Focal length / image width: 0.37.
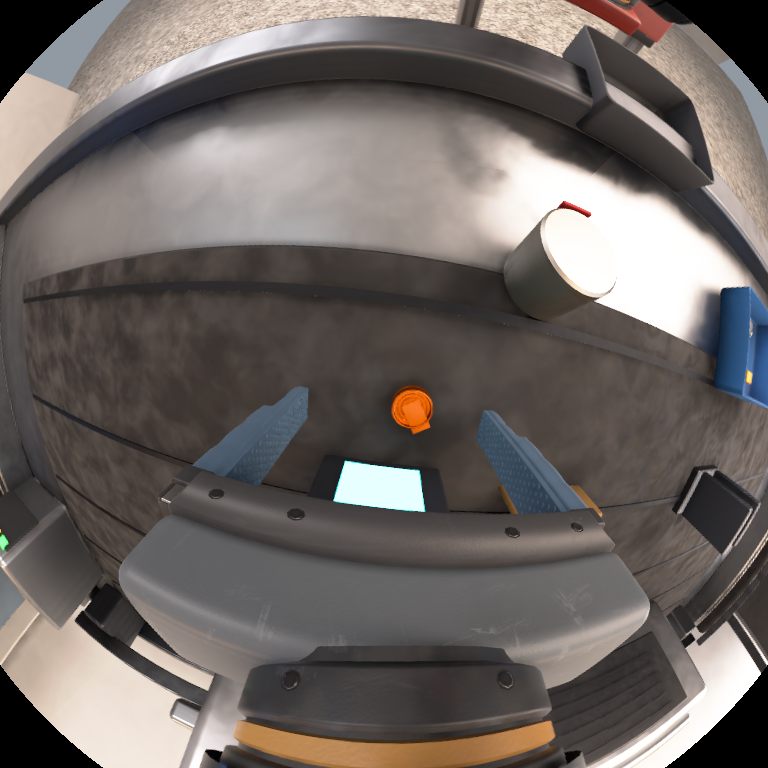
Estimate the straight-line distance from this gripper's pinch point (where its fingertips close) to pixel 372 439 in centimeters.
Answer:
3.6

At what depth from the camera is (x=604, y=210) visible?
0.17 meters

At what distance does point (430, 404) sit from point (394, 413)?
27 millimetres

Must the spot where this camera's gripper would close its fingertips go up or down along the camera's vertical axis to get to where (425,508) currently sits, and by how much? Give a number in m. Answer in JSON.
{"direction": "down", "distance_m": 0.062}

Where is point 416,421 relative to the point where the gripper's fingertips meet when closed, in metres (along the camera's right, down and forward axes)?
(0.016, 0.005, 0.001)

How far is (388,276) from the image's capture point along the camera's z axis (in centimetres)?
19.4

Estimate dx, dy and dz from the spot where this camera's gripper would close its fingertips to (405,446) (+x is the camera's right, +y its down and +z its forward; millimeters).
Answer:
(10, 29, 22)

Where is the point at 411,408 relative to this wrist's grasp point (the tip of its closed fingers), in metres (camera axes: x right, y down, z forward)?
(0.012, -0.005, -0.002)

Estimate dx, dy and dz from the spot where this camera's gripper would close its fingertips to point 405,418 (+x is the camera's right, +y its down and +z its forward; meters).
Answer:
(0.008, 0.003, 0.003)

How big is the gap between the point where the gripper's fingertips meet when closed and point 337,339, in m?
0.07

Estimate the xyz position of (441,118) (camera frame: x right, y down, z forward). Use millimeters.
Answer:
(48, -220, 162)

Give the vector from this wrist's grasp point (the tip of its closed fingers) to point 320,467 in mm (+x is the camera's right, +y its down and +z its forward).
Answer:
(-58, 43, 7)

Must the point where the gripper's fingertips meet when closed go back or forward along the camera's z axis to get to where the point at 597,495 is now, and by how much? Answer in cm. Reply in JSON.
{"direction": "forward", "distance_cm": 3.6}

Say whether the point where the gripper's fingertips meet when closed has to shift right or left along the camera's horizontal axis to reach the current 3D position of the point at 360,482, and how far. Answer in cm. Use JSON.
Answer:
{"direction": "left", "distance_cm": 2.5}

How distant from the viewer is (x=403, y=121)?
165 mm

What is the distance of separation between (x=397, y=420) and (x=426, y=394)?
0.03 m

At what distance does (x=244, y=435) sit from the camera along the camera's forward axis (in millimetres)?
120

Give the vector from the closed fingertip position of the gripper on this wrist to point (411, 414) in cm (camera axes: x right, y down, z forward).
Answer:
(1.2, 0.0, -0.1)

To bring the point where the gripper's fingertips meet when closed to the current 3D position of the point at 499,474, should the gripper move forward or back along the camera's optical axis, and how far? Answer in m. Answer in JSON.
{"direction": "back", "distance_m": 0.050}

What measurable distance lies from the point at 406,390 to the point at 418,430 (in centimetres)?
3.3
